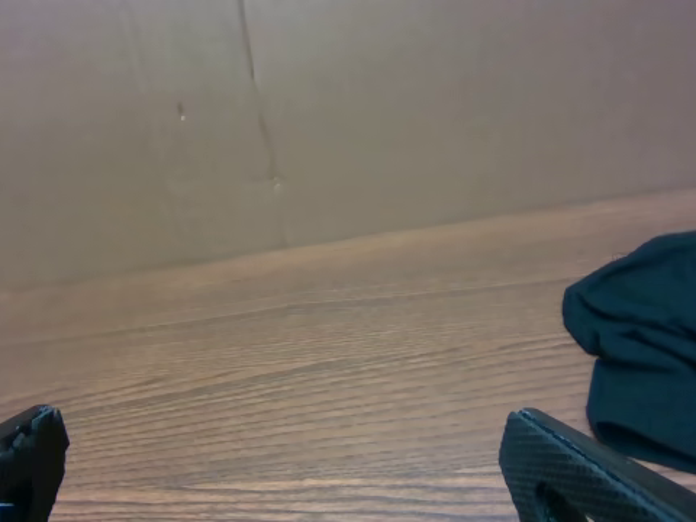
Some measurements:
how far do I still have to push forward to be even with the dark fabric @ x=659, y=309
(A) 40.2 cm (B) 24.4 cm
B
Test item: indicate whether the dark fabric is located left or right of the gripper.
(A) right (B) left
A
